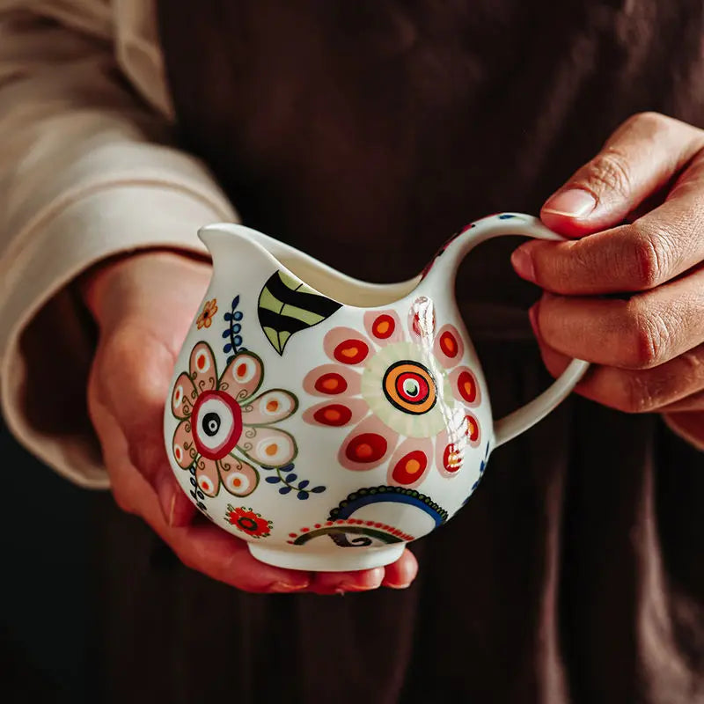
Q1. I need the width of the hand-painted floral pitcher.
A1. 112 mm

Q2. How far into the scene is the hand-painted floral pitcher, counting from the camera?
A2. 335 mm

